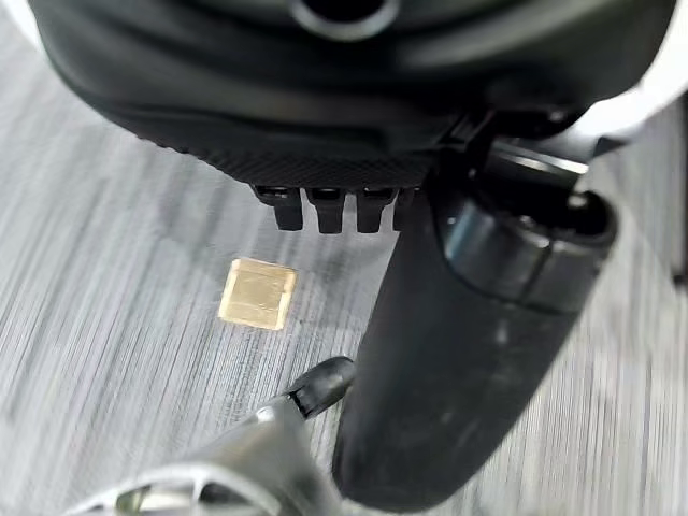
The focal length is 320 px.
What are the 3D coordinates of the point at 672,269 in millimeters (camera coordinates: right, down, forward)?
(648, -5, 676)

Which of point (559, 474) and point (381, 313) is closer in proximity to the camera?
point (381, 313)

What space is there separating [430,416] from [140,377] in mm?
648

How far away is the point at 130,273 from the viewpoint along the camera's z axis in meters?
0.590

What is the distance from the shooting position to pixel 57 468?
52.3 cm

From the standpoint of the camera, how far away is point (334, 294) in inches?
23.57

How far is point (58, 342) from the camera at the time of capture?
0.561m

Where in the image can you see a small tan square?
[257, 295]

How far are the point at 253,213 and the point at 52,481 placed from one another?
0.551m

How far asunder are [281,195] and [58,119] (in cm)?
83.3

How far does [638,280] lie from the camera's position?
0.669m

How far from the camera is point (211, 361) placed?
0.567m

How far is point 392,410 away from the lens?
67mm

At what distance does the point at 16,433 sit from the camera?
1.737 ft

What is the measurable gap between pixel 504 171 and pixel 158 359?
0.658 m

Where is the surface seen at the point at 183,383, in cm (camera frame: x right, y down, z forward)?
(-30.4, 19.1, 55.8)

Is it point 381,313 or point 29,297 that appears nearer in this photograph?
point 381,313

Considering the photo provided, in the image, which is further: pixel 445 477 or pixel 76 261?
pixel 76 261
